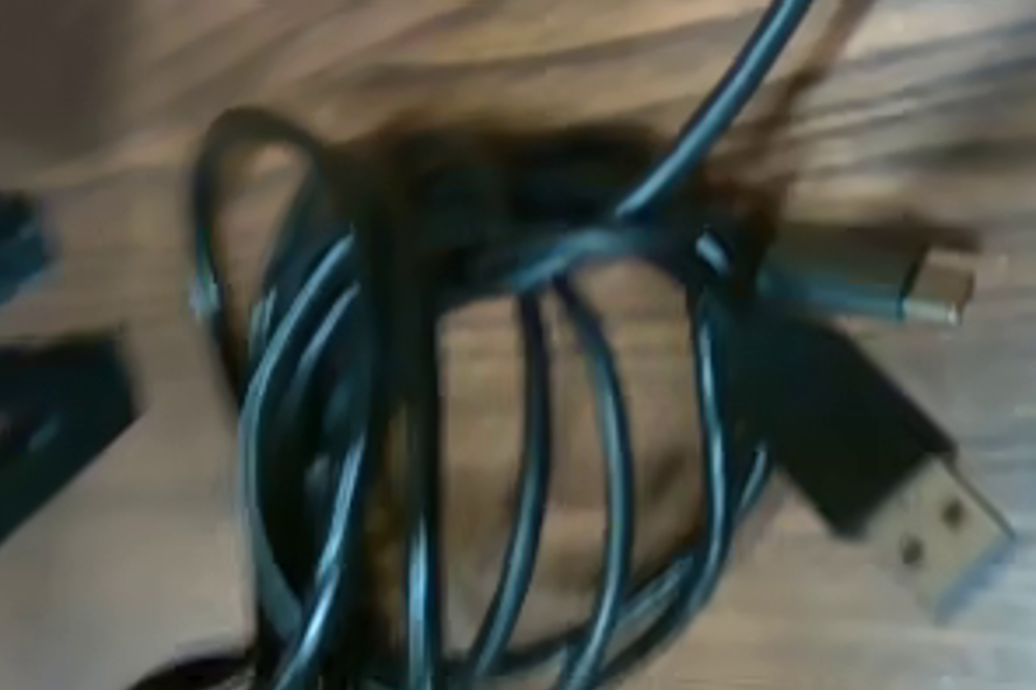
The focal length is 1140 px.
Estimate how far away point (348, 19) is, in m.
0.18
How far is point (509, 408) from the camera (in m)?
0.20
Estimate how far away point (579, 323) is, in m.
0.18
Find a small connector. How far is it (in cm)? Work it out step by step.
Location: (838, 271)
Opposite edges: (761, 266), (974, 282)
Size in pixels = sqrt((974 - 761)^2 + (282 - 266)^2) = 214 px
Physical size ≈ 2.9 cm
Depth = focal length * physical size / size in pixels = 1140 * 2.9 / 214 = 15.4 cm
